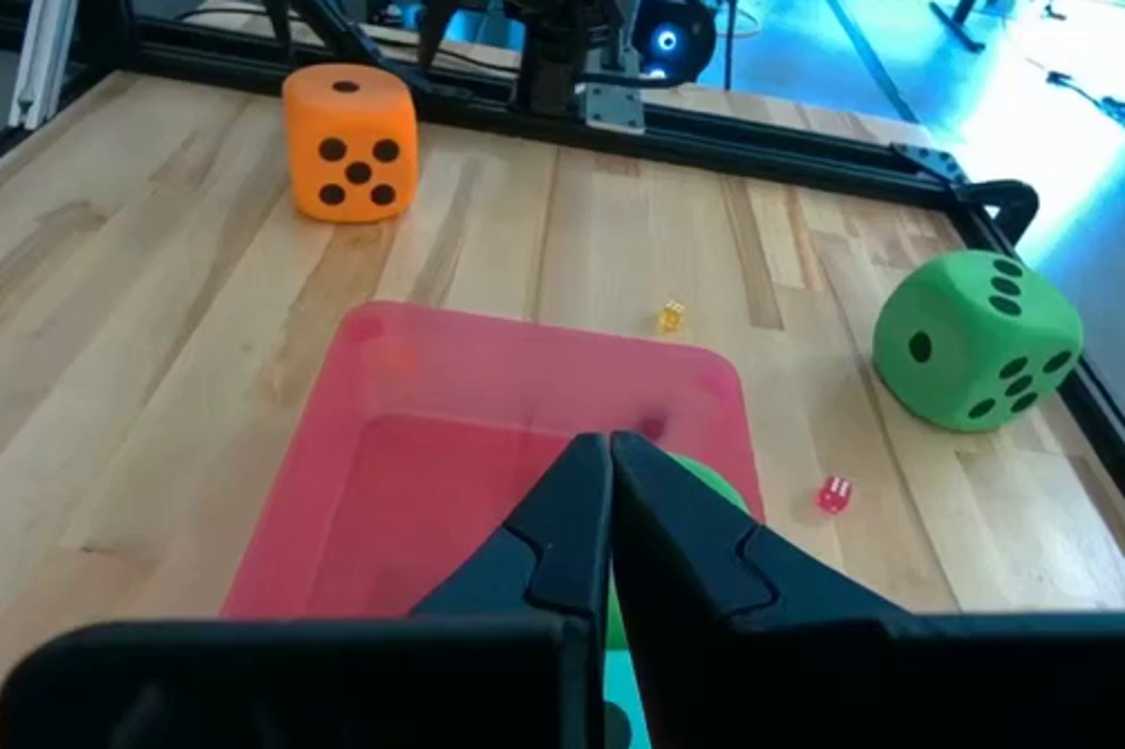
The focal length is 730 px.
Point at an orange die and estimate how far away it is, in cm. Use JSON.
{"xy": [350, 117], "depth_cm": 44.9}
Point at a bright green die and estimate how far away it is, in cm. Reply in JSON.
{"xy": [976, 327], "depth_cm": 39.2}
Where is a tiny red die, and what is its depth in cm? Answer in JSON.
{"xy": [833, 497], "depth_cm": 37.2}
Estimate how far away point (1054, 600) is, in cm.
35.5
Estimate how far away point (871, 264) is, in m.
0.56
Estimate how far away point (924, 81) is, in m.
3.38
